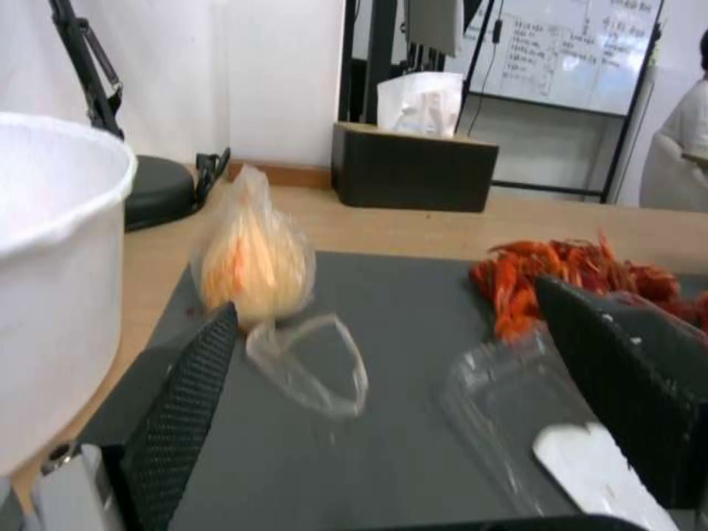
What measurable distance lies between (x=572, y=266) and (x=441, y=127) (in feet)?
0.869

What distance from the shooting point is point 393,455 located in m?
0.192

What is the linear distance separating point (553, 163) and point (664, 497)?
3154 millimetres

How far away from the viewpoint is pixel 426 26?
118.0 centimetres

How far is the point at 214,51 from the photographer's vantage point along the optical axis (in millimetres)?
499

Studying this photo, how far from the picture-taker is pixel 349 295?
0.313 m

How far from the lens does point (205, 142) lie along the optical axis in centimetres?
53.7

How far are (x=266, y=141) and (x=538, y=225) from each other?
0.416 m

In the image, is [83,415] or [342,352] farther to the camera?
[342,352]

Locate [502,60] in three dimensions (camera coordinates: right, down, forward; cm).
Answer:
(95.4, -99.2, 223.3)

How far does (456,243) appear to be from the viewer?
0.442 meters

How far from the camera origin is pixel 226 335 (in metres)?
0.111

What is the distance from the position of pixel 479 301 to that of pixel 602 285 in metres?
0.121

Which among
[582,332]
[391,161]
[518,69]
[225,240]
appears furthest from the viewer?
[518,69]

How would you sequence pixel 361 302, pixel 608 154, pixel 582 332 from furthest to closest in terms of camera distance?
pixel 608 154, pixel 361 302, pixel 582 332

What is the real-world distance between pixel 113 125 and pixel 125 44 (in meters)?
0.163

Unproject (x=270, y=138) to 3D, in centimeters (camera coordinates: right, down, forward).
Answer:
(-11.6, -14.3, 51.6)

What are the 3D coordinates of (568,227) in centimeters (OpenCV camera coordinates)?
(33.7, -5.0, 54.9)

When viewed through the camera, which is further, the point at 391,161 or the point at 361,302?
the point at 391,161

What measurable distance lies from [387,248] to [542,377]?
0.196m

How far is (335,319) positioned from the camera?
28.3 cm

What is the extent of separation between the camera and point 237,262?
23.6 cm

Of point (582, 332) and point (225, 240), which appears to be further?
point (225, 240)
